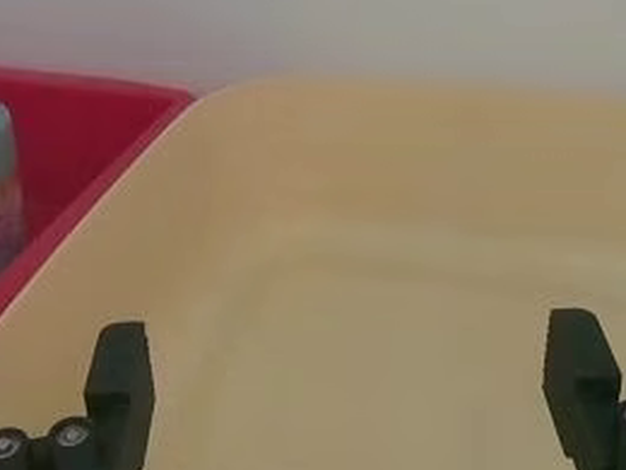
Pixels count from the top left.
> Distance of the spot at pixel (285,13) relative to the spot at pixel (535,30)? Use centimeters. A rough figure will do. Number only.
11
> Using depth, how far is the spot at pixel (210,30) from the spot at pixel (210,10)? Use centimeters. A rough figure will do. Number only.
1
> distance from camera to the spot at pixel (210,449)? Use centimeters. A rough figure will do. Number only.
32
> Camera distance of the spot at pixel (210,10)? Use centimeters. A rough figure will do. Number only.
42
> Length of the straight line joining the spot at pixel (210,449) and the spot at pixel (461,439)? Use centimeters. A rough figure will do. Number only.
8
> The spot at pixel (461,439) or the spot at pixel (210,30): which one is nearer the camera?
spot at pixel (461,439)
